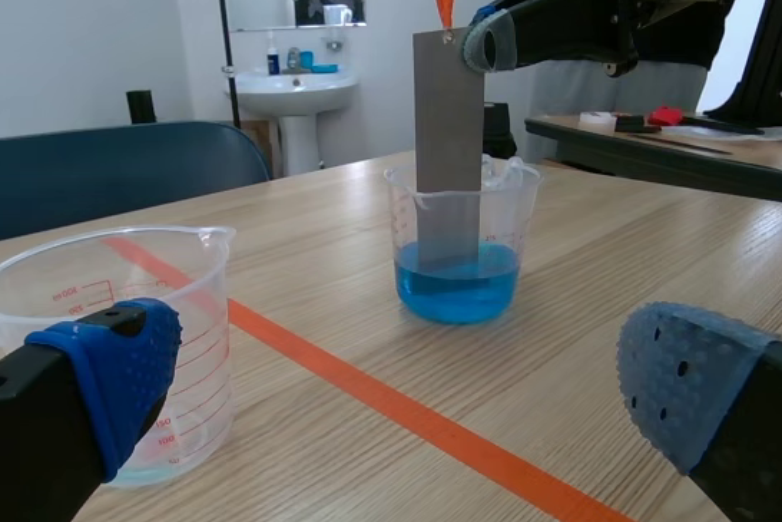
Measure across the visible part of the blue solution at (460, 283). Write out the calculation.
Actual size ≈ 7.2 cm
Edge pixels: (397, 282), (514, 284)
Size in pixels = √((514 - 397)² + (284 - 282)²) = 117 px
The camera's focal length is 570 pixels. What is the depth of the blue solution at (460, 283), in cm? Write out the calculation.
Distance = focal length × actual size / size in pixels = 570 × 7.2 / 117 = 35.1 cm
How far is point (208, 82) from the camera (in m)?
2.276
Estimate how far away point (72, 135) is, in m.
0.642
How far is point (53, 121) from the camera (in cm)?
198.3
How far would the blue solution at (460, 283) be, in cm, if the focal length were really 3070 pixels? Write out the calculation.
Distance = focal length × actual size / size in pixels = 3070 × 7.2 / 117 = 188.9 cm
